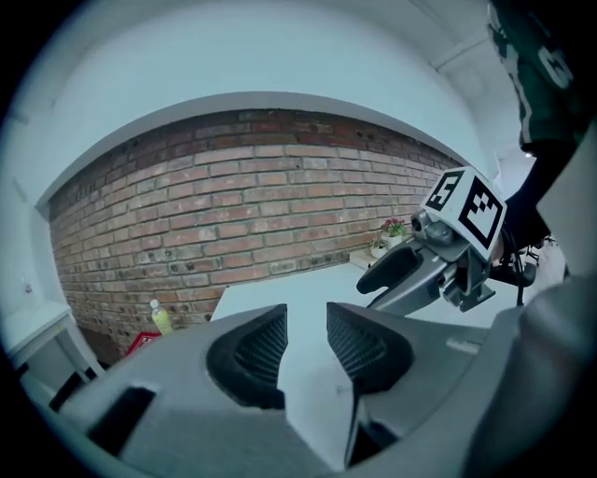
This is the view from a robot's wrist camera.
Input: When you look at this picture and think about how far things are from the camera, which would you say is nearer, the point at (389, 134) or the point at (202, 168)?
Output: point at (202, 168)
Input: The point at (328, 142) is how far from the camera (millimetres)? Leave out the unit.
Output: 550
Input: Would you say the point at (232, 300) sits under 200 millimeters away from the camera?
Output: No.
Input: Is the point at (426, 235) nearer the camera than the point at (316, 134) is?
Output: Yes.
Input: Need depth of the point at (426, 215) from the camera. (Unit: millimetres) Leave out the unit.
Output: 139
